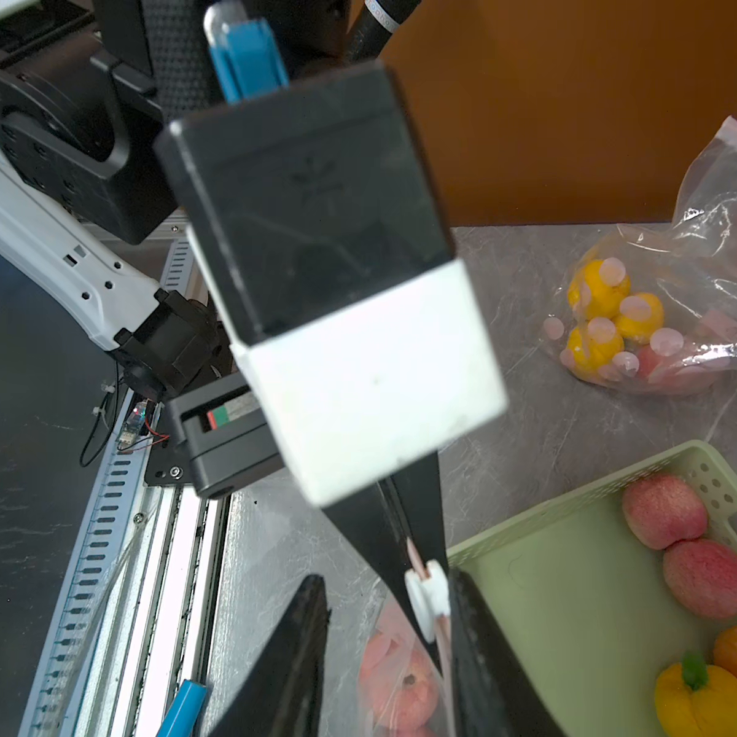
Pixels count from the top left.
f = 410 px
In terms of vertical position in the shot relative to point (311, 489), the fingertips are further down.
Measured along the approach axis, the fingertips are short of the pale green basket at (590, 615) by 18.4 centimetres.
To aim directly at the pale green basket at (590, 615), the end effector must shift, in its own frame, down.
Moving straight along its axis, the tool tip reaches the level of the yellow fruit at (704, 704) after 10.9 centimetres.
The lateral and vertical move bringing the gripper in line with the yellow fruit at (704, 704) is 23.7 centimetres right and 26.6 centimetres down.
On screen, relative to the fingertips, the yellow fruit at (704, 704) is lower.
